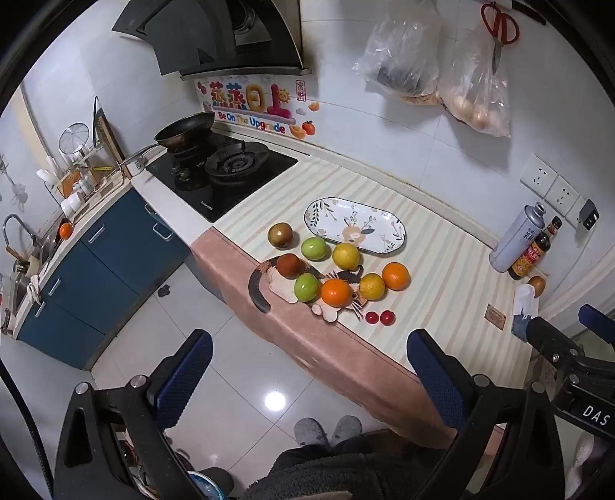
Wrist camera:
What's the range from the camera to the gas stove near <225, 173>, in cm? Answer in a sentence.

In this image, the depth of the gas stove near <225, 173> is roughly 78.1 centimeters.

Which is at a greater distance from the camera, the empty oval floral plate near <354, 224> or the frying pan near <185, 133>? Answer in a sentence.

Of the two, the empty oval floral plate near <354, 224> and the frying pan near <185, 133>, the farther is the frying pan.

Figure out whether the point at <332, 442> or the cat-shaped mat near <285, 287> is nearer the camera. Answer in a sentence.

Depth-wise, of the cat-shaped mat near <285, 287> and the point at <332, 442>, the nearer is the cat-shaped mat near <285, 287>.

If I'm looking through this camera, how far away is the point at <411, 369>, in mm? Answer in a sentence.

The point at <411, 369> sits 430 millimeters from the camera.

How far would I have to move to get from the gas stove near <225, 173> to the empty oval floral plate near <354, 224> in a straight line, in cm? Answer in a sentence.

Between the gas stove near <225, 173> and the empty oval floral plate near <354, 224>, the distance is 50.2 centimeters.

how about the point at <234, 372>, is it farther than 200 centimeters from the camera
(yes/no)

No

